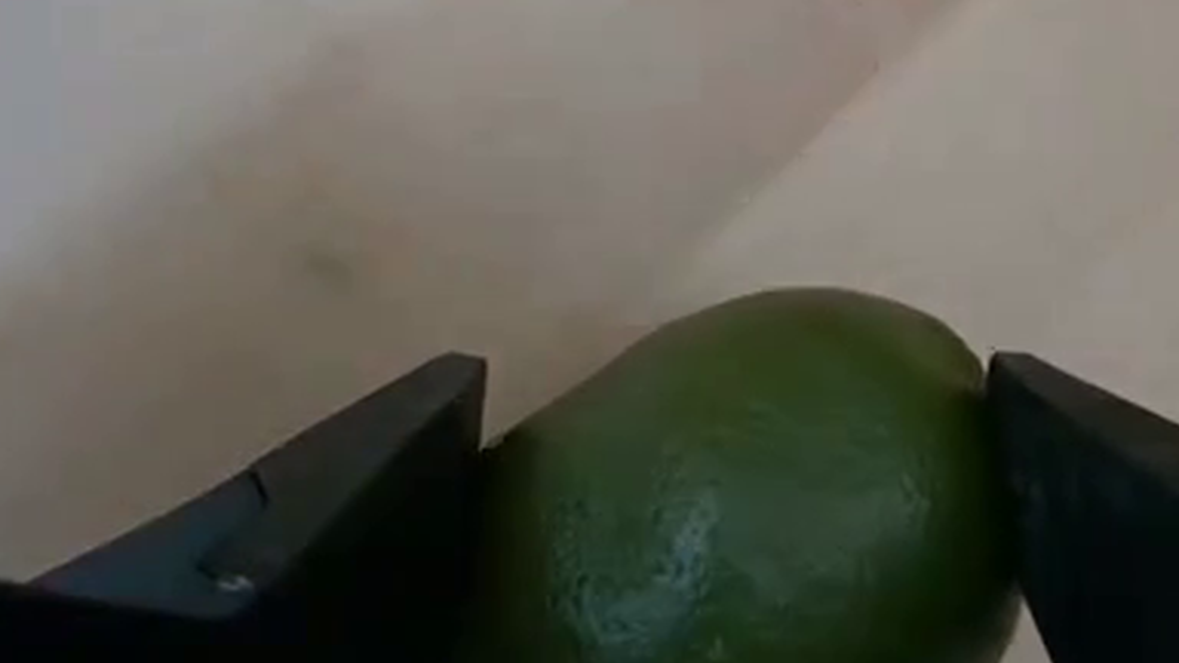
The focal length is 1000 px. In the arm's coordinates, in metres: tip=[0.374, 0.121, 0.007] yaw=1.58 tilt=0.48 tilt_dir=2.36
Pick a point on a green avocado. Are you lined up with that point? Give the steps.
Green avocado: pixel (729, 523)
Where the gripper would land: (703, 399)
Error right in the image ~ -0.008 m (measured parallel to the ground, though from here the point appears right of the landing spot)
Error up in the image ~ -0.007 m
Image right, in the arm's axes = (cos(yaw), sin(yaw)) = (cos(1.58), sin(1.58)) = (-0.009, 1.000)
Image up, in the arm's axes = (-sin(yaw), cos(yaw)) = (-1.000, -0.009)
Move = error right * image right + error up * image up = -0.008 * (-0.009, 1.000) + (-0.007) * (-1.000, -0.009) = (0.007, -0.008) m
Target = tip + move = (0.374, 0.121) + (0.007, -0.008) = (0.381, 0.113) m
Distance to move = sqrt(0.007**2 + (-0.008)**2) = 0.011 m
Lined up (within 0.02 m)? 0.011 < 0.02, so yes
